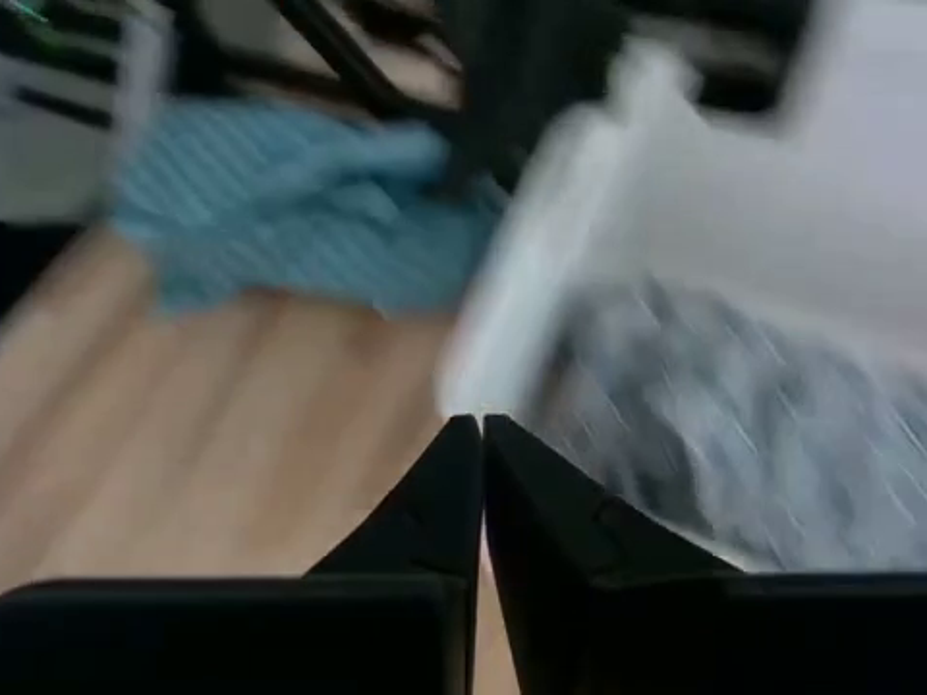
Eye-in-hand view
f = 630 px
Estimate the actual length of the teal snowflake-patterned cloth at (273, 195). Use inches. 10.1 inches
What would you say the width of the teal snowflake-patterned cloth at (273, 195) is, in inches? 5.2 inches
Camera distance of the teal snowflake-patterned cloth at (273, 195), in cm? 41.2 centimetres
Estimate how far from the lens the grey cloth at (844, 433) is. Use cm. 39.2 centimetres
